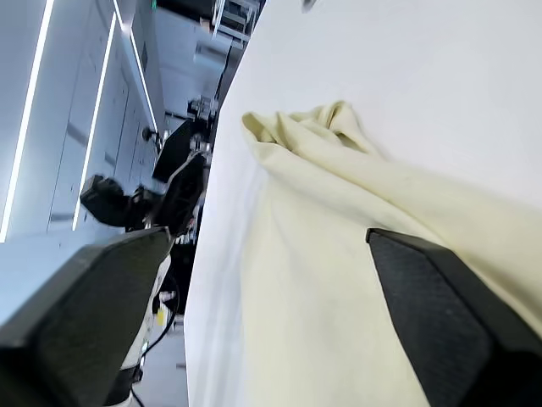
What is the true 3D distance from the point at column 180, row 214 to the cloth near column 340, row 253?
20.7 centimeters
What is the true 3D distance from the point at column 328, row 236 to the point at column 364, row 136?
5.7 centimeters
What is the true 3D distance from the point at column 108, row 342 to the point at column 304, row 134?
15.2 centimeters
